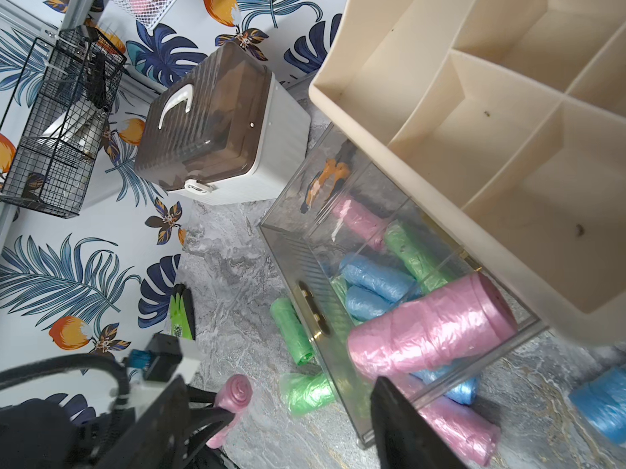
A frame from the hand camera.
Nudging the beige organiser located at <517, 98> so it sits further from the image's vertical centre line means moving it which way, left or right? right
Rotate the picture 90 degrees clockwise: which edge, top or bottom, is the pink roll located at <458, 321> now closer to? bottom
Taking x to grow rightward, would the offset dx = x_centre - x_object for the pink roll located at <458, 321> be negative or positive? negative
